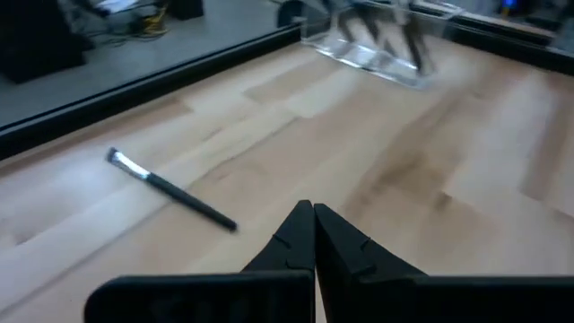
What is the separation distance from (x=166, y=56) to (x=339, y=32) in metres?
2.229

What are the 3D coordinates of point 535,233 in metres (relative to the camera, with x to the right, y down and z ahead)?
(0.170, 0.048, 0.198)

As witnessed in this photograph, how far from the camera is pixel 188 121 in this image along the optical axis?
10.86 inches

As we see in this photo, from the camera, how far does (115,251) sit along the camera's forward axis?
17.8 cm

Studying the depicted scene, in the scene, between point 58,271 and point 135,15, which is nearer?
point 58,271

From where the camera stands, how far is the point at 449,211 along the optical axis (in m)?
0.210

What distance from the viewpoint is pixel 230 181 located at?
0.733 feet

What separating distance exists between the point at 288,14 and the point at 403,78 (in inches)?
8.62

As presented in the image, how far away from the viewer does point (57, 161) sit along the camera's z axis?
0.232 metres

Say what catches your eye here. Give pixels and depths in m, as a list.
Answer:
- point (312, 215): 0.091 m

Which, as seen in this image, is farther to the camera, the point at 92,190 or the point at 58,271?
the point at 92,190

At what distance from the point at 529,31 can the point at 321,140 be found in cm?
41.8

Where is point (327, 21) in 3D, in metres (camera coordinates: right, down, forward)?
(0.050, -0.188, 0.380)

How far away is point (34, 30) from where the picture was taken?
6.094 ft

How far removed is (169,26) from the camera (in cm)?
268.9

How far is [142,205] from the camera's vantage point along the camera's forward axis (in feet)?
0.669

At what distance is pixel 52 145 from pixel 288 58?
10.73 inches
